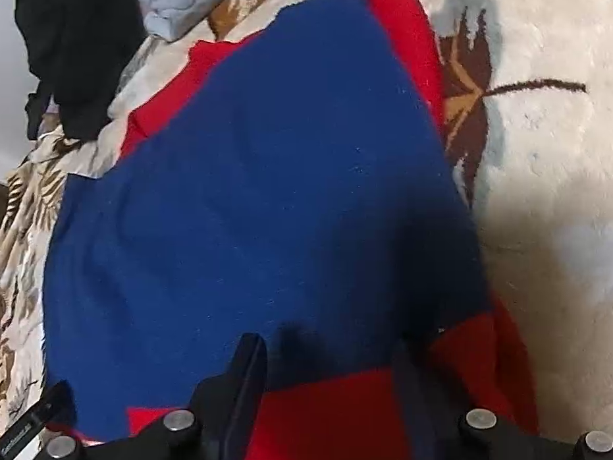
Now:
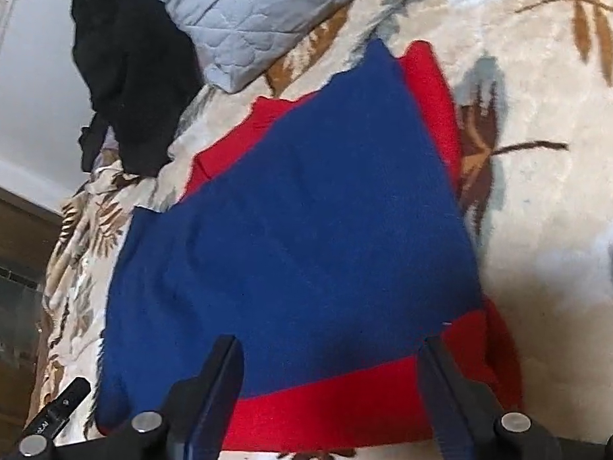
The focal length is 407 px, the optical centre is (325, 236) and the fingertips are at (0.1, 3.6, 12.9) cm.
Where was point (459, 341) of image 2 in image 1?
[462, 354]
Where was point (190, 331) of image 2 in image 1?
[121, 319]
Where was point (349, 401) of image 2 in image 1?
[320, 415]
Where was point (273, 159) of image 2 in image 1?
[216, 111]
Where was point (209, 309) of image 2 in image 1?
[139, 293]
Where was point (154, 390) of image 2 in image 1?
[94, 385]
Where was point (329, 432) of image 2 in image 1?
[296, 452]
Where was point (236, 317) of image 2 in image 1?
[167, 305]
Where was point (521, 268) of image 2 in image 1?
[532, 244]
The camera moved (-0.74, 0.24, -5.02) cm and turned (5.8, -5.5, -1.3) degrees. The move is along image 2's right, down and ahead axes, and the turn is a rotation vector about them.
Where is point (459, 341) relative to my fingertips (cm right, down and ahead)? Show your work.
Same point in image 1: (462, 354)
Lens distortion: large, but it mostly cancels out here
Corrected for the turn = (462, 354) rotated by (-5.8, 5.5, 1.3) degrees = (510, 410)
Parallax in y = 410 - 341 = 69 px
Pixels from centre = 410 - 236 = 174 px
Depth = (focal length * move down - pixels from centre * move ahead) / parallax = (407 * 0.24 - 174 * (-5.02)) / 69 = (97.68 - (-873.48)) / 69 = 971.16 / 69 = 14.1 cm
Right of the camera: about 5.0 cm
Down from the camera: about 3.9 cm
Offset = (right, down, depth) - fingertips = (5.0, 3.9, 14.1) - (0.1, 3.6, 12.9) = (4.9, 0.3, 1.2) cm
Between the fingers? maybe
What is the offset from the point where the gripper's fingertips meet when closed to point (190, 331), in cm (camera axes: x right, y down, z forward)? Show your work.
Same point in image 1: (121, 319)
Lens distortion: too large to triangulate
Estimated depth: about 28.4 cm
Right of the camera: about -10.0 cm
Down from the camera: about 7.0 cm
Offset = (right, down, depth) - fingertips = (-10.0, 7.0, 28.4) - (0.1, 3.6, 12.9) = (-10.1, 3.4, 15.5) cm
Between the fingers? no
